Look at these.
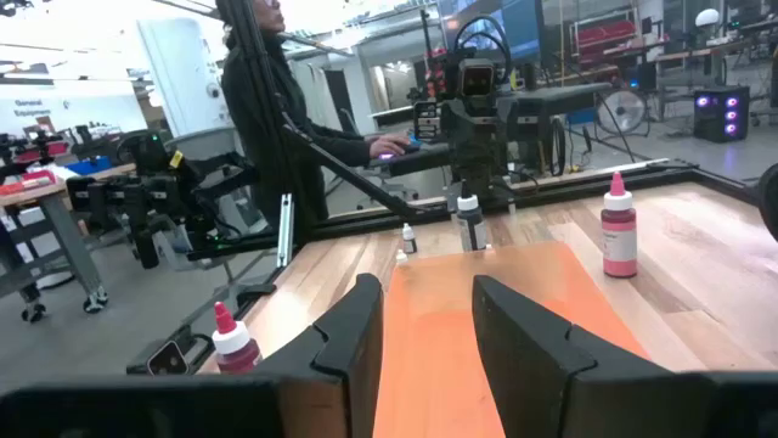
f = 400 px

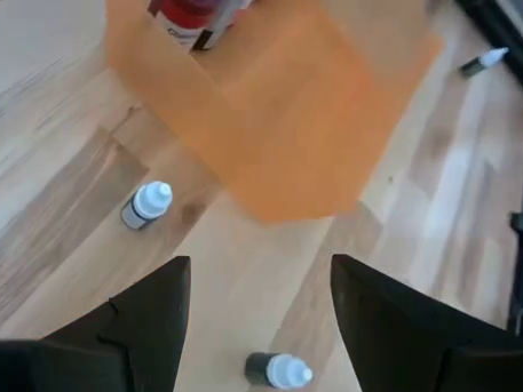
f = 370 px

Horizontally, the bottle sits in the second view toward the left.
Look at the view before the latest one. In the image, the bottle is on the right.
